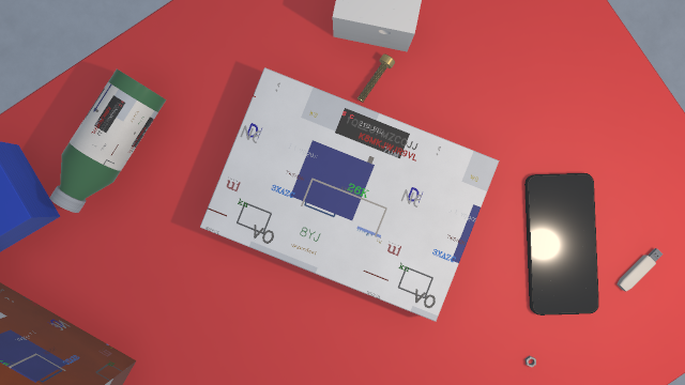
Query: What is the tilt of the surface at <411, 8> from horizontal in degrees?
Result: 0 deg.
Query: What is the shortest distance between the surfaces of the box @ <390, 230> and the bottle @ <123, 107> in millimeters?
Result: 82mm.
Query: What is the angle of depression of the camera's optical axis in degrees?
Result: 89 deg.
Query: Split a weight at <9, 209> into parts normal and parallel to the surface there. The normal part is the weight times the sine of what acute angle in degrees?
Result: 90 deg.
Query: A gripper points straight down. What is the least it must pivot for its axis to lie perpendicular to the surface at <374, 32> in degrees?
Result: 90 deg.
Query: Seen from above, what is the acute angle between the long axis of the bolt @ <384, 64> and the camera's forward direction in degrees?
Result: 35 deg.
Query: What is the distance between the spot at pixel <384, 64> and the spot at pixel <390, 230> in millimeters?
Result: 171mm.
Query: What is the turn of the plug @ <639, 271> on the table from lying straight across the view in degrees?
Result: 45 deg.
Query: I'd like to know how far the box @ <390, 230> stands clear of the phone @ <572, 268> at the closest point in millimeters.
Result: 41mm.
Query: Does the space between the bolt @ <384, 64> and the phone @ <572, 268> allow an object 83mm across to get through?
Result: Yes.
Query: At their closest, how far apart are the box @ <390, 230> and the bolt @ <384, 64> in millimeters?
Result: 9mm.
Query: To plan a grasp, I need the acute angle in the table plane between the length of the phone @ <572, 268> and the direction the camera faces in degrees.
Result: 2 deg.
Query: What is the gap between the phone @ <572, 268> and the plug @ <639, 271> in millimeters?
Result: 21mm.
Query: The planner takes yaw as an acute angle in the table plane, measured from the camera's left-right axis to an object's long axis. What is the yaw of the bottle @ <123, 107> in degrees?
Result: 58 deg.
